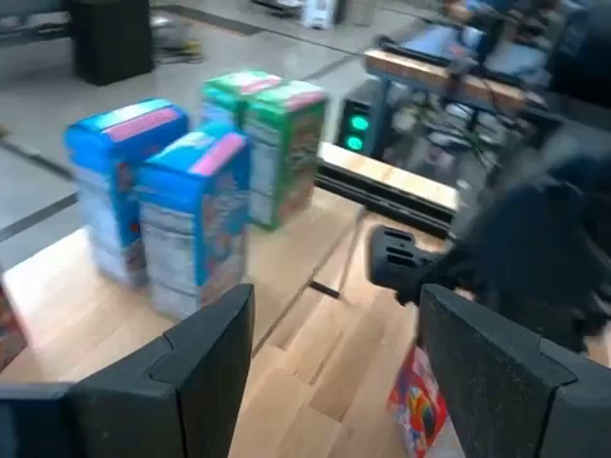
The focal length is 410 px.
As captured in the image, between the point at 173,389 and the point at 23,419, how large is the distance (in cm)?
2.3

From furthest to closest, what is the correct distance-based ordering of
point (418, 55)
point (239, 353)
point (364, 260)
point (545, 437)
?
point (418, 55)
point (364, 260)
point (239, 353)
point (545, 437)

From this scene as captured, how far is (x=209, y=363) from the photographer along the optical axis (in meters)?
0.069

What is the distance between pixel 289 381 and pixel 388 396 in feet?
0.345

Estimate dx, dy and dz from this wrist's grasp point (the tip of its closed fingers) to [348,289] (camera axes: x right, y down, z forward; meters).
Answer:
(0.048, 0.062, 0.452)

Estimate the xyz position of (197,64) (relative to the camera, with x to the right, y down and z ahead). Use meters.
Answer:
(-0.991, -1.520, 3.802)

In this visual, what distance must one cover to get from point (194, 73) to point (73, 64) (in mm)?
957

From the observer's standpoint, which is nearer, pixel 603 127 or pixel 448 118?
pixel 603 127

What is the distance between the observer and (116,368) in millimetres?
62

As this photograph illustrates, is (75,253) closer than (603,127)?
No

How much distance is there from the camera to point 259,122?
0.340m

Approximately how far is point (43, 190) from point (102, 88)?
1.400m

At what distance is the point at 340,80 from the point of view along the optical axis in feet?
13.095

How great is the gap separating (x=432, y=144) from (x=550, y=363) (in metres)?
2.564

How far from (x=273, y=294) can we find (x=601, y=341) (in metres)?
0.485

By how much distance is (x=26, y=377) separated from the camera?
24.9cm

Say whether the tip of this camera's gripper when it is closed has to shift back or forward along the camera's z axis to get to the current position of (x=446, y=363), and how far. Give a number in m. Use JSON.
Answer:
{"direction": "back", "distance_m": 0.019}

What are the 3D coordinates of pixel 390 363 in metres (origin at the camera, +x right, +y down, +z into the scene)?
(0.098, 0.155, 0.474)

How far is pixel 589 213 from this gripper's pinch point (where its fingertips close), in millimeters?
135

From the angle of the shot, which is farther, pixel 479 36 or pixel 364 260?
pixel 479 36

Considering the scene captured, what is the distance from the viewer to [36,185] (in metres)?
2.034

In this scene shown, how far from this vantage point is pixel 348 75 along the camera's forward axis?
417.9 centimetres

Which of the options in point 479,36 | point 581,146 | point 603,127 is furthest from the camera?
point 479,36

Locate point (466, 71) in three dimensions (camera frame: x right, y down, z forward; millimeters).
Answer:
(601, -587, 1535)

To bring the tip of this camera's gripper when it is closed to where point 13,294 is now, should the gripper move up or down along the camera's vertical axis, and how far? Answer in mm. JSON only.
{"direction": "down", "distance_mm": 28}

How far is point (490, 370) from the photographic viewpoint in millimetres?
74

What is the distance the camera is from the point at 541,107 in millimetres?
222
